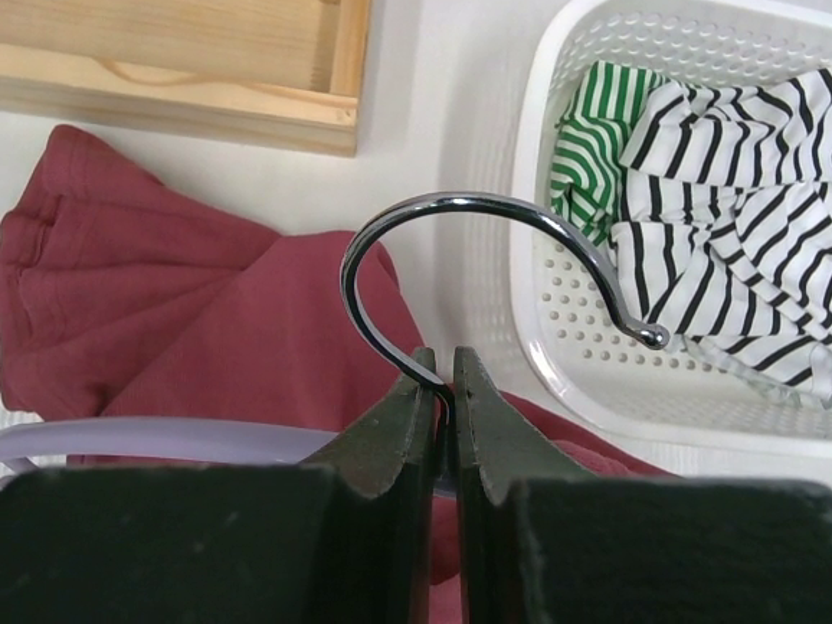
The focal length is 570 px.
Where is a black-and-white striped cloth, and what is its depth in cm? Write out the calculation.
Location: (766, 242)
Edges: (765, 88), (765, 392)
Size in pixels = 392 - 88 = 304 px
Physical size ~ 19.1 cm
Depth = focal length * physical size / size in pixels = 570 * 19.1 / 304 = 35.8 cm
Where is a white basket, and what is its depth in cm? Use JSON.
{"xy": [708, 36], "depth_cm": 32.3}
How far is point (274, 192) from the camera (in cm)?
33.2
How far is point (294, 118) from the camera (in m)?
0.290
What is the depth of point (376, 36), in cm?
35.5
